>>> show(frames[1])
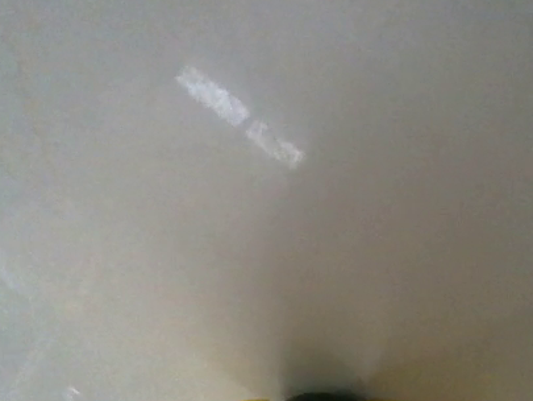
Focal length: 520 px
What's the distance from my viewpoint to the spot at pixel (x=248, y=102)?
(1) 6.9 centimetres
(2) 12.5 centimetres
(1) 6.9 centimetres

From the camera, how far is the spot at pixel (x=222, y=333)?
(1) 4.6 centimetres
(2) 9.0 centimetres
(2) 9.0 centimetres

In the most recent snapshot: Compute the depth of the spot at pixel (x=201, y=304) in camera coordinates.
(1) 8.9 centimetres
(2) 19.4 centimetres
(1) 8.9 centimetres

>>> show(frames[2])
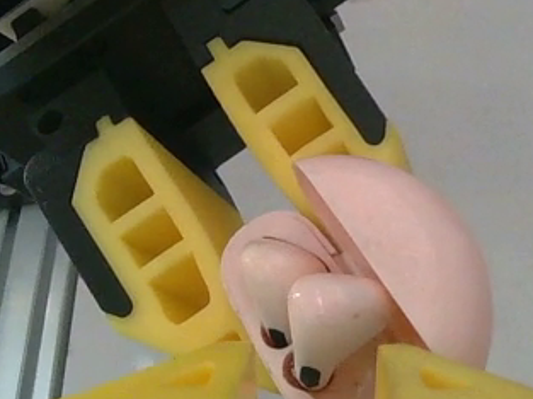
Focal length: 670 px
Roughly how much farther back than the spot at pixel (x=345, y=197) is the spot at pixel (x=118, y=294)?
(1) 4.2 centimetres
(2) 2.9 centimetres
(2) 2.9 centimetres

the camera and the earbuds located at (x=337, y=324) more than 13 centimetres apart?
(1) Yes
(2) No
(2) No

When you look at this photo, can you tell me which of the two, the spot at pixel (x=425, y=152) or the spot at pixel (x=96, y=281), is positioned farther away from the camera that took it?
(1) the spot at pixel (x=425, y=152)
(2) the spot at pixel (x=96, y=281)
(1) the spot at pixel (x=425, y=152)

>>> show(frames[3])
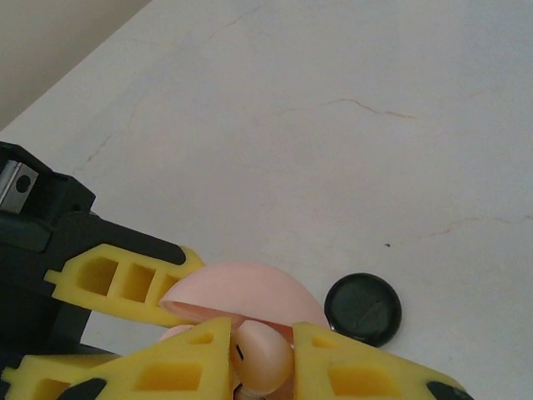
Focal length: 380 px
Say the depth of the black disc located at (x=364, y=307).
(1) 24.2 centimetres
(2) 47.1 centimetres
(1) 24.2 centimetres

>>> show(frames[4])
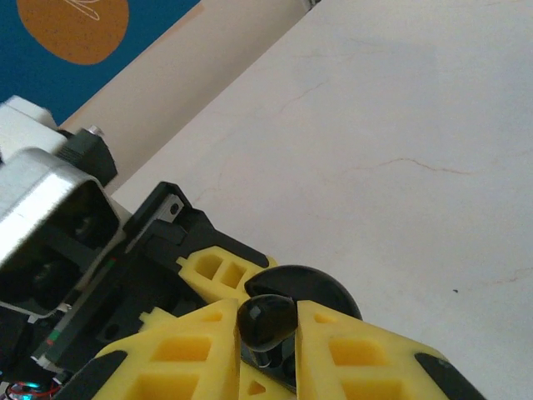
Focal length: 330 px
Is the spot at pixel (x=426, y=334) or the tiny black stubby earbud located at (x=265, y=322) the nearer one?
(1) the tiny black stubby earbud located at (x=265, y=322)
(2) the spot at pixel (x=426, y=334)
(1) the tiny black stubby earbud located at (x=265, y=322)

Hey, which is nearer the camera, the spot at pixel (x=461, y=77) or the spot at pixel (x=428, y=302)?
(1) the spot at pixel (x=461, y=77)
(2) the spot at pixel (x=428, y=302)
(2) the spot at pixel (x=428, y=302)

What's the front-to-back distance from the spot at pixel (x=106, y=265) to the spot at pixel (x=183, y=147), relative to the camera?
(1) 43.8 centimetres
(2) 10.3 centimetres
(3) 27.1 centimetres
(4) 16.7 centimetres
(1) 43.8 centimetres

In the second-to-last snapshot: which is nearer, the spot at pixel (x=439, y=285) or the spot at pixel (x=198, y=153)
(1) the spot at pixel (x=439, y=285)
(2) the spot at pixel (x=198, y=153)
(1) the spot at pixel (x=439, y=285)

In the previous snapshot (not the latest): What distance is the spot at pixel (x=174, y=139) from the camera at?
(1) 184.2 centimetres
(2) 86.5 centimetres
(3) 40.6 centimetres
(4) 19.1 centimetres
(3) 40.6 centimetres

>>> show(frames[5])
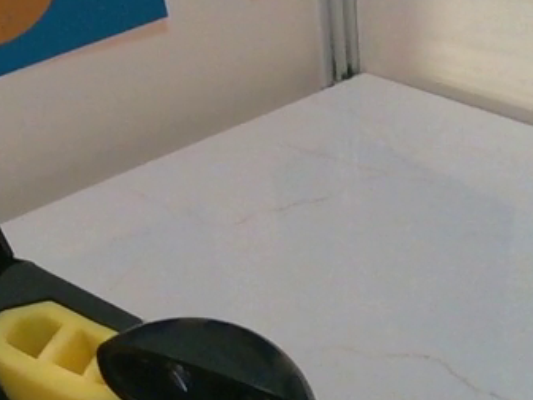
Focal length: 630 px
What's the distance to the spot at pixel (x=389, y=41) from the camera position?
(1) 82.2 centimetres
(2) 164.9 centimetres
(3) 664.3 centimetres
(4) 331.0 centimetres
(1) 82.2 centimetres

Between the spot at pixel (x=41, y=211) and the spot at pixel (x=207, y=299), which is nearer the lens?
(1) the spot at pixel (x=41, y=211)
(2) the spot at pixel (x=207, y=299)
(2) the spot at pixel (x=207, y=299)

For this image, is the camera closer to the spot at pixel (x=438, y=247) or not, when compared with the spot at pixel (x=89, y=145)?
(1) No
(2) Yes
(2) Yes

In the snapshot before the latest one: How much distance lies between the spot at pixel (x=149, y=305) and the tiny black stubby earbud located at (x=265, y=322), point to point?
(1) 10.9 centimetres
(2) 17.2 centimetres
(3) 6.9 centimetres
(3) 6.9 centimetres

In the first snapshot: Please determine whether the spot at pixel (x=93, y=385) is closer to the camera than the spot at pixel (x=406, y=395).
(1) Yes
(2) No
(2) No

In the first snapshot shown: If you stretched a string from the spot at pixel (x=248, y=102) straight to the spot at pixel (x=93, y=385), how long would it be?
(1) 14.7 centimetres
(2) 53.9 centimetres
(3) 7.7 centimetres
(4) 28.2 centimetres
(3) 7.7 centimetres

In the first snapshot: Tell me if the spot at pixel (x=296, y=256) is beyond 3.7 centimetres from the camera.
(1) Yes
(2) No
(1) Yes

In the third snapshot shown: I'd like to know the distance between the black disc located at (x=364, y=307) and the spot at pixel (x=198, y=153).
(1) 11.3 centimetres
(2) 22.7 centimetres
(2) 22.7 centimetres

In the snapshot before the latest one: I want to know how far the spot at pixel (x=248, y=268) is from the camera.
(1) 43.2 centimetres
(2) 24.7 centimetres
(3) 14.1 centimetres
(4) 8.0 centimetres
(3) 14.1 centimetres

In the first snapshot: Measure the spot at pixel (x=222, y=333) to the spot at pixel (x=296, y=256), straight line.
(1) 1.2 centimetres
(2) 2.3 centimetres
(2) 2.3 centimetres

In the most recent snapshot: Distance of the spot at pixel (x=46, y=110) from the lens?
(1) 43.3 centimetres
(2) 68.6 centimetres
(2) 68.6 centimetres

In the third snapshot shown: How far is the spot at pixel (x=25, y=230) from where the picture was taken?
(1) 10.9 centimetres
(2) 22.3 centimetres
(1) 10.9 centimetres

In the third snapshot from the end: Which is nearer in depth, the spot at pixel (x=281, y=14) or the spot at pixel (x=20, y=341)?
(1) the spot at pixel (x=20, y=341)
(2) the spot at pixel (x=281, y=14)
(1) the spot at pixel (x=20, y=341)

